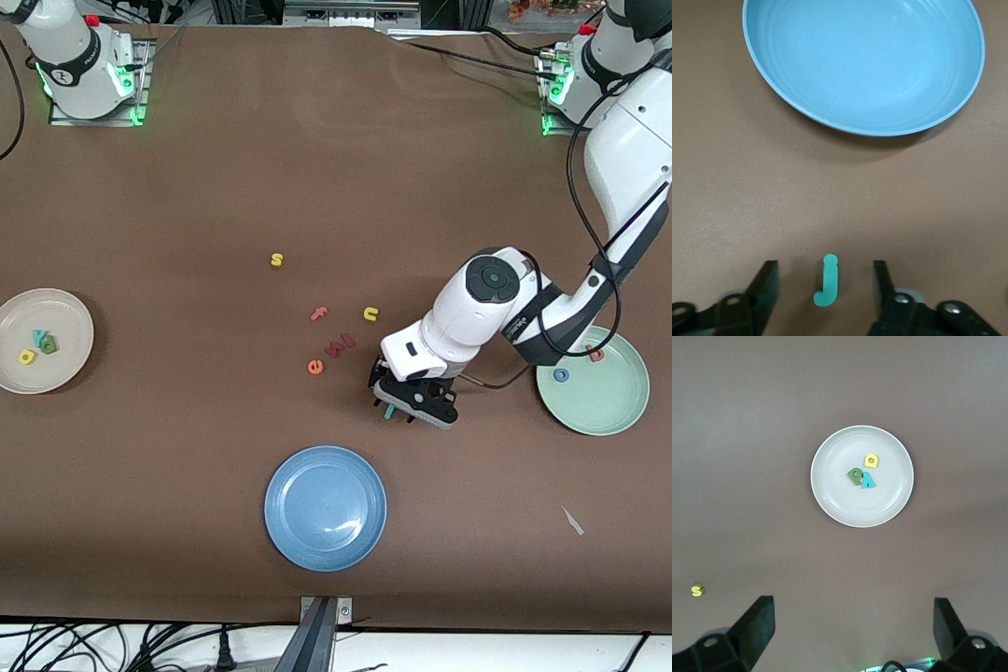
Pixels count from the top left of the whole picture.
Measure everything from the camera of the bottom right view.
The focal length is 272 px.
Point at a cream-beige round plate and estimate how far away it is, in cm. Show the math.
Location: (832, 500)
Edge pixels: (810, 476), (913, 476)
Size in pixels = 913 - 810 = 103 px
True size ~ 20.0 cm
Distance from the camera = focal length * true size / size in pixels = 272 * 20.0 / 103 = 52.8 cm
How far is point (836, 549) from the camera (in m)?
0.584
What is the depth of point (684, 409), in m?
0.506
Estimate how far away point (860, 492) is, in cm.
55.1
